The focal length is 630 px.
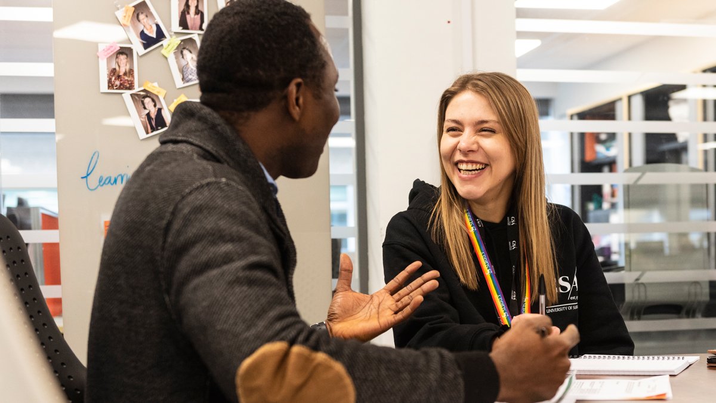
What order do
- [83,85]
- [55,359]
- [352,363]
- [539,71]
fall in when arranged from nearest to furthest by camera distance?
1. [352,363]
2. [55,359]
3. [83,85]
4. [539,71]

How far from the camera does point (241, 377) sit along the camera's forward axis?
719 millimetres

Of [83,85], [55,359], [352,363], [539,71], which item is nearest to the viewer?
[352,363]

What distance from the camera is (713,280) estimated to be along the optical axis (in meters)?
3.07

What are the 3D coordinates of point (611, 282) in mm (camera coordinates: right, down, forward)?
(1210, 384, 3008)

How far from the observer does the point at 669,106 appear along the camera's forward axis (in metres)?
3.07

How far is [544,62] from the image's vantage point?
2.98 metres

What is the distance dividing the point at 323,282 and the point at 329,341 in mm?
1921

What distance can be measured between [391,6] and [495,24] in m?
0.49

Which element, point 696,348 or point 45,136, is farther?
point 696,348

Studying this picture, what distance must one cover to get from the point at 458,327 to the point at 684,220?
77.2 inches

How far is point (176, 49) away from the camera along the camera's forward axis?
8.35ft

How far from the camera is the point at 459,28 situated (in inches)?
110

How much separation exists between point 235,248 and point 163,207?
126 mm

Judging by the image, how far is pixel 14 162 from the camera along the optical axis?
8.16 feet

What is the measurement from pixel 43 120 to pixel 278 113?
6.10 feet

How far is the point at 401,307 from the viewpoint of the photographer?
1342mm

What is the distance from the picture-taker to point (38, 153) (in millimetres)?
2496

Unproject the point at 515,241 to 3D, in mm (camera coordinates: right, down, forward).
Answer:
(483, 123, 1940)

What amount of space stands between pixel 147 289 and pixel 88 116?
6.17 ft

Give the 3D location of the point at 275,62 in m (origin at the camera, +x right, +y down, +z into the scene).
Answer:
(-0.13, -0.21, 0.97)

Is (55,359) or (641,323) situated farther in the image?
(641,323)

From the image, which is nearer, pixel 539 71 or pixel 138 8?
pixel 138 8
